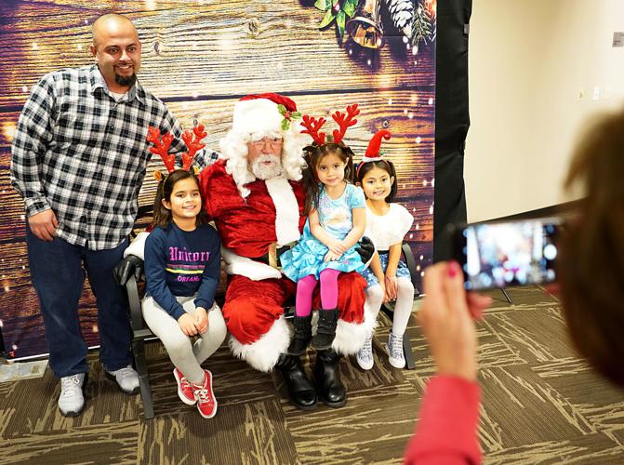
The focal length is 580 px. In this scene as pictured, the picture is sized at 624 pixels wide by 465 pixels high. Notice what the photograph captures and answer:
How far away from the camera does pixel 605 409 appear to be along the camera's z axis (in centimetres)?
258

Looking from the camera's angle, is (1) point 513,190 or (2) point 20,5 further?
(1) point 513,190

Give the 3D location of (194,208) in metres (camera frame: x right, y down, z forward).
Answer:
(-0.53, -0.11, 2.60)

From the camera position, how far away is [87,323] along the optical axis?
3.24 m

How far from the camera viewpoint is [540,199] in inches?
203

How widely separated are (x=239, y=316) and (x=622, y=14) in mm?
4590

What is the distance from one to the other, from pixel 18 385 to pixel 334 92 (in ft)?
7.54

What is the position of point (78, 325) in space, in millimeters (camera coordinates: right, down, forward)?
(-1130, 448, 2801)

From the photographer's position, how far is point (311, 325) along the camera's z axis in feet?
8.87

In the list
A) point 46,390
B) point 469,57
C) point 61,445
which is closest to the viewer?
point 61,445

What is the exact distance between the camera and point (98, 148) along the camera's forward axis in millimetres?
2586

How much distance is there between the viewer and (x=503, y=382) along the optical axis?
281cm

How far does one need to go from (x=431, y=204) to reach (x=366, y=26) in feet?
3.77

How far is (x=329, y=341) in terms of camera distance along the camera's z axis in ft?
8.69

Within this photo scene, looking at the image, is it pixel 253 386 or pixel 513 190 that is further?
pixel 513 190

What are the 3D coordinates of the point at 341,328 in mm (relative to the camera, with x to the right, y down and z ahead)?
(138, 445, 2676)

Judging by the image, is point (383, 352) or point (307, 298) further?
point (383, 352)

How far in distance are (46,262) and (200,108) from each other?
1127mm

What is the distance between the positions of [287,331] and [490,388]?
40.0 inches

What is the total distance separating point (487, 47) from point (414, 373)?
2.66 meters

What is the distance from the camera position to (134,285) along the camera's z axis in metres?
2.62

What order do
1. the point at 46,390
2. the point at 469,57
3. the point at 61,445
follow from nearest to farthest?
the point at 61,445
the point at 46,390
the point at 469,57

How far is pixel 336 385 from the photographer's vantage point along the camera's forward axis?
2715mm
